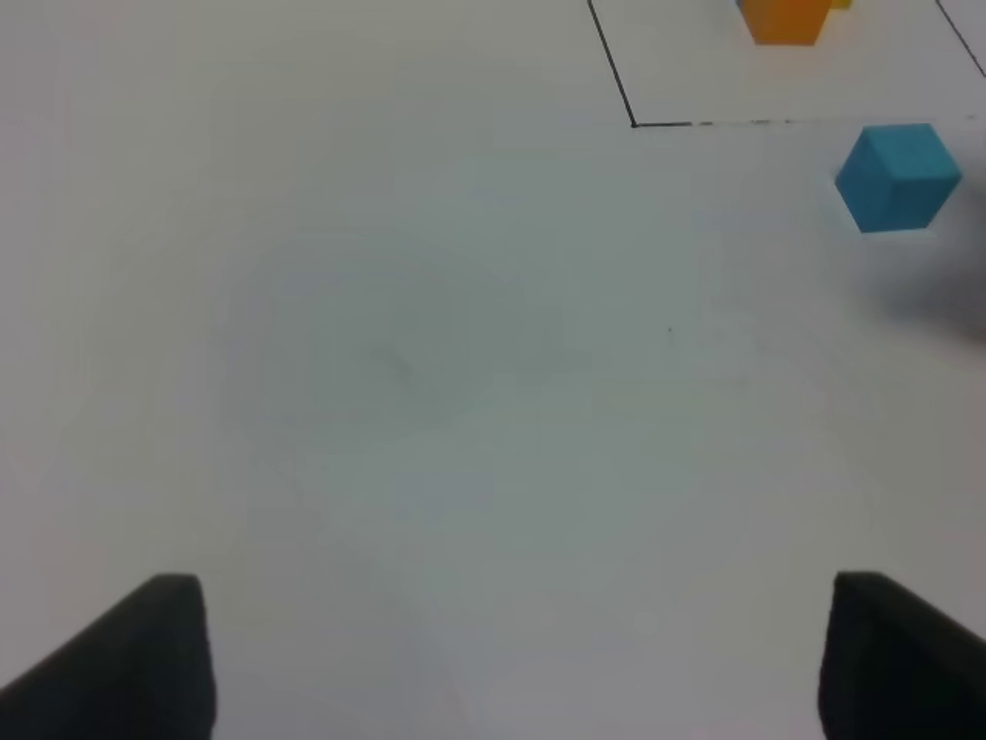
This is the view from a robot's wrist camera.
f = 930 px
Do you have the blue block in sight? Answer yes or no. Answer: yes
